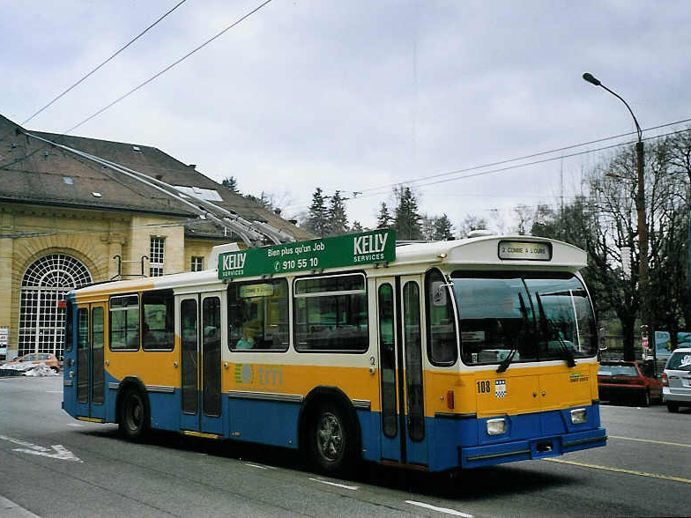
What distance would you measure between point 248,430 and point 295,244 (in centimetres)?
243

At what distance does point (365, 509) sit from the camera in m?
6.93

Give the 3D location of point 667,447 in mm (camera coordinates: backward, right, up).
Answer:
(-9897, 4012, -2356)

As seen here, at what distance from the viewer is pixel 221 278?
10.3 m

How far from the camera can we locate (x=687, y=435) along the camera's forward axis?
37.3ft

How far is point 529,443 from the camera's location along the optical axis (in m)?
7.40

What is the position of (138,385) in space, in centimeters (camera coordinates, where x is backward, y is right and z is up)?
(-1185, -312, -191)

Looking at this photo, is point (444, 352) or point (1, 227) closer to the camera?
point (444, 352)

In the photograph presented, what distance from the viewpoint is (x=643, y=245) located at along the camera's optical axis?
271 inches

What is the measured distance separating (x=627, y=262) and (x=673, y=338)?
1186 mm

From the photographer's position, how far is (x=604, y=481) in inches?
313

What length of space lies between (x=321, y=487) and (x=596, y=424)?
285 cm

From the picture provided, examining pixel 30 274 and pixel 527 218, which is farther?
pixel 30 274

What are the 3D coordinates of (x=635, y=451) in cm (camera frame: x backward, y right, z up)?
(-966, 352, -234)

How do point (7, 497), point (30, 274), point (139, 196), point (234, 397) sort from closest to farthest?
point (7, 497)
point (234, 397)
point (139, 196)
point (30, 274)

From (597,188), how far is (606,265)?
99 centimetres

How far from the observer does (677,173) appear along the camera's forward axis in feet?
20.7

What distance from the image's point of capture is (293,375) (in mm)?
8984

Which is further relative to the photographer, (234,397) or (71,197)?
(71,197)

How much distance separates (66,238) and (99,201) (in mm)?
5257

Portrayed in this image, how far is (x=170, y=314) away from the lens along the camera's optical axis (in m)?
11.2

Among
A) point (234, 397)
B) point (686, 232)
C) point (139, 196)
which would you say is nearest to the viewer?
point (686, 232)

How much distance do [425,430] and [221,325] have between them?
12.4ft
